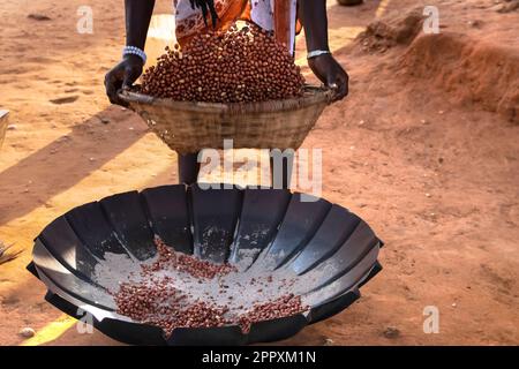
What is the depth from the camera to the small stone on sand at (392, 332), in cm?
282.8
